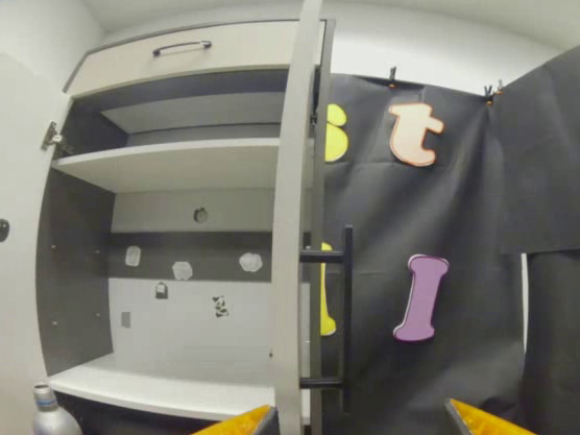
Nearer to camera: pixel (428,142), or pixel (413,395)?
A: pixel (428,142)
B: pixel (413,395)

B

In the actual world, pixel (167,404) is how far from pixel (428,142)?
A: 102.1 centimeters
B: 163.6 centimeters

A

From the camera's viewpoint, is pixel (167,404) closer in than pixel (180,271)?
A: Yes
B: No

A

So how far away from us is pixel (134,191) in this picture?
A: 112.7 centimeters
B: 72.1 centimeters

B

